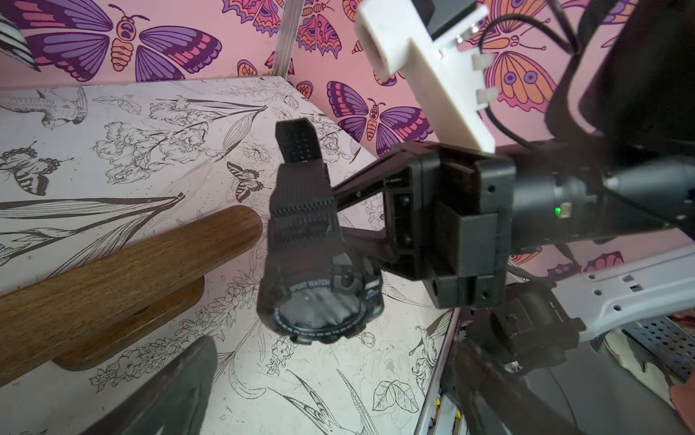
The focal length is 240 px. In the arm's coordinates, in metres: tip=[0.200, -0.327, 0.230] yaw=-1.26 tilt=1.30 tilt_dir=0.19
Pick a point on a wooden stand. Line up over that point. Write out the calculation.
Wooden stand: at (54, 314)
Spot straight below the gripper: (249, 431)
Error right in the image ≈ -0.158 m
Error up in the image ≈ 0.043 m
Image right, in the arm's axes = (cos(yaw), sin(yaw)) = (cos(-1.26), sin(-1.26)) = (0.306, -0.952)
Image up, in the arm's axes = (-sin(yaw), cos(yaw)) = (0.952, 0.306)
Move = error right * image right + error up * image up = -0.158 * (0.306, -0.952) + 0.043 * (0.952, 0.306) = (-0.007, 0.164) m
New position = tip + move = (0.200, -0.327) + (-0.007, 0.164) = (0.193, -0.163) m
Distance to move = sqrt((-0.007)^2 + 0.164^2) = 0.164 m
Lined up before moving (within 0.02 m)? 0.164 >= 0.02, so no
